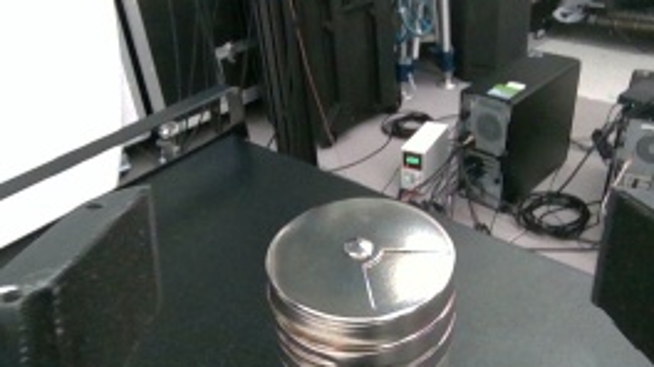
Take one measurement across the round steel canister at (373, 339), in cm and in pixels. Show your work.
True size: about 3.6 cm
Endpoints: (278, 339), (449, 339)
Apparent size = 449 - 278 = 171 px
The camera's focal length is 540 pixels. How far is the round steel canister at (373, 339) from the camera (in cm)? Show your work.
Distance from the camera = focal length * true size / apparent size = 540 * 3.6 / 171 = 11.4 cm
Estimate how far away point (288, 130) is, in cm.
137.8
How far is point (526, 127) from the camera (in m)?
1.528
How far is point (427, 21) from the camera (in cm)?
219.2
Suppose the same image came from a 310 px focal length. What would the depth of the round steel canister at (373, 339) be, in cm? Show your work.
Distance from the camera = focal length * true size / apparent size = 310 * 3.6 / 171 = 6.5 cm
